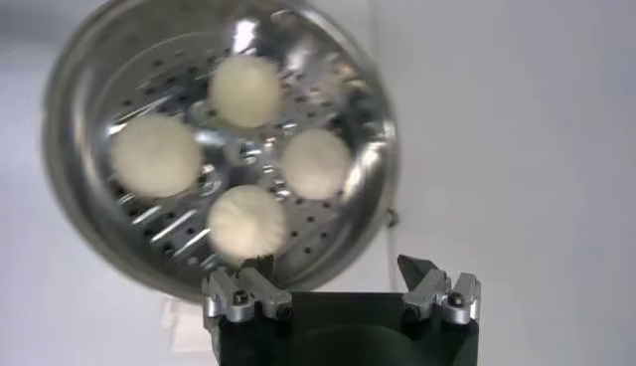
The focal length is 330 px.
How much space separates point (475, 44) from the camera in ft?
1.533

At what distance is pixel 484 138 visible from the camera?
1.465 ft

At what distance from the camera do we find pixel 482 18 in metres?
0.474

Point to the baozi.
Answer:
(246, 91)

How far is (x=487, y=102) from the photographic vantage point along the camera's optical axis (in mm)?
457

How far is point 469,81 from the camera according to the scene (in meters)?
0.456

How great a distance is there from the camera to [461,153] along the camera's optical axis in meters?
0.433

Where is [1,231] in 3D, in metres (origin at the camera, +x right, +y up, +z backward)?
(-0.301, -0.039, -0.306)

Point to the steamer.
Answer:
[372,169]

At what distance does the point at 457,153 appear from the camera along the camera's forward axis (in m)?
0.431

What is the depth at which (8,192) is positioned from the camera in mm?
312
